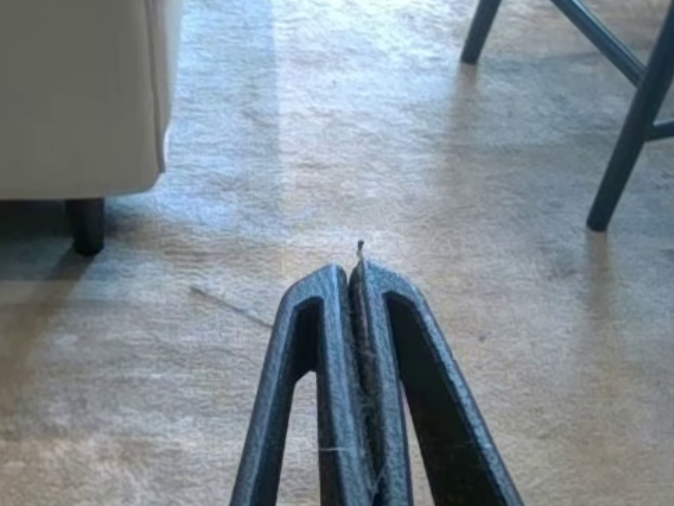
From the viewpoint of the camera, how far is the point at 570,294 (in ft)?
3.447

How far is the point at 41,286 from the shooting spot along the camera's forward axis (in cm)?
99.0

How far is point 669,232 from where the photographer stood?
1142 millimetres

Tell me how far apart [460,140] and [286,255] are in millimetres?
325

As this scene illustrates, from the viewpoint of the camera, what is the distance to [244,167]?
3.798ft

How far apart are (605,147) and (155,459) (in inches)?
29.44

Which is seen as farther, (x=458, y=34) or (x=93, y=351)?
(x=458, y=34)

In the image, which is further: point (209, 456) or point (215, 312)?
point (215, 312)

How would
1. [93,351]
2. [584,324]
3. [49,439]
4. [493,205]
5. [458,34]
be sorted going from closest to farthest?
[49,439]
[93,351]
[584,324]
[493,205]
[458,34]

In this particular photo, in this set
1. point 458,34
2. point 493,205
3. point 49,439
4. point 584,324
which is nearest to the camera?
point 49,439

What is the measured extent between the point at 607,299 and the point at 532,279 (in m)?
0.087

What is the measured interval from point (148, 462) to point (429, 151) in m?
0.579

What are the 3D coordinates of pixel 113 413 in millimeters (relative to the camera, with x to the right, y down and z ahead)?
(-226, 162, 882)

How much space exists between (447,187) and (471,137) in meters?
0.113

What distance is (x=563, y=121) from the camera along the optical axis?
1282 mm

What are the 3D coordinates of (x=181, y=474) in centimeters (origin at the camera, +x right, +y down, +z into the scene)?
(-15.0, 21.4, 84.0)

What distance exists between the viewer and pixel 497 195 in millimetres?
1163

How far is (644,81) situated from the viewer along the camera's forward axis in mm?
1023

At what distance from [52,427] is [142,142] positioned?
0.959 ft

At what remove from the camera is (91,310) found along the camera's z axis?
971 millimetres

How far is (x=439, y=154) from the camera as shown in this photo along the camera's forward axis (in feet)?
3.965

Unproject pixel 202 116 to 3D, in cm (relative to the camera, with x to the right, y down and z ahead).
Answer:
(-18.4, -18.1, 122.3)
